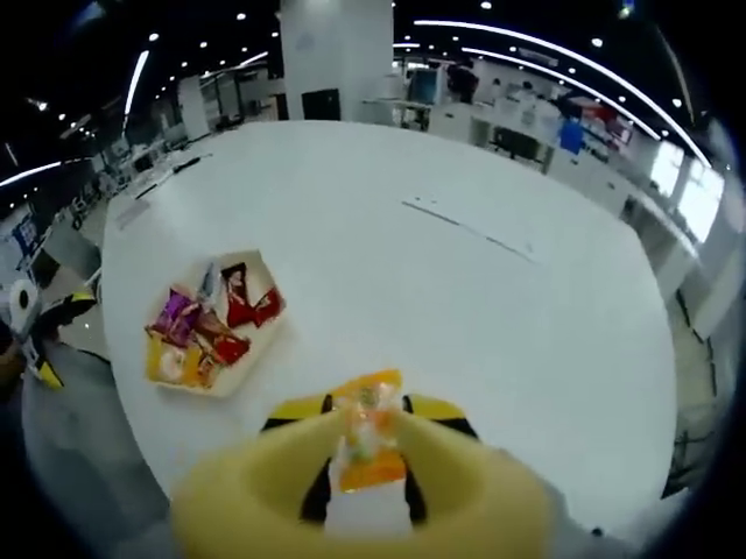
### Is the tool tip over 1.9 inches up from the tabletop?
Yes

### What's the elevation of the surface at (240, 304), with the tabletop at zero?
It's 0.9 inches up.

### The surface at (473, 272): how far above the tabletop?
Its height is 0.0 inches.

